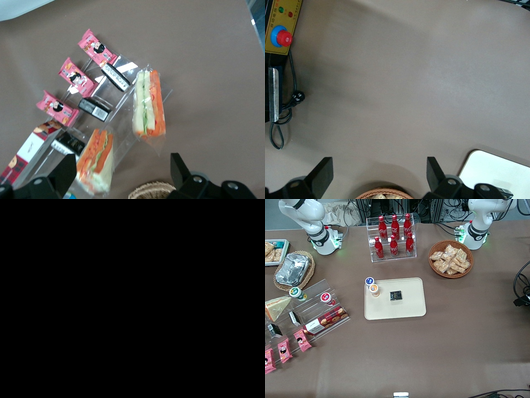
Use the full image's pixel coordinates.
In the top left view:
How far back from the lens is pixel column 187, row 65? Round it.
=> ~50 centimeters.
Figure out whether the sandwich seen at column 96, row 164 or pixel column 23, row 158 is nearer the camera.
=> The sandwich seen at column 96, row 164.
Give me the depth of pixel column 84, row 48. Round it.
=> ~45 centimeters.
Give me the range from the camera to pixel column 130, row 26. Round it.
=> ~50 centimeters.
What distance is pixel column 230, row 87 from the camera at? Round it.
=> ~49 centimeters.
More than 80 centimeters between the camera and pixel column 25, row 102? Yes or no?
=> No.
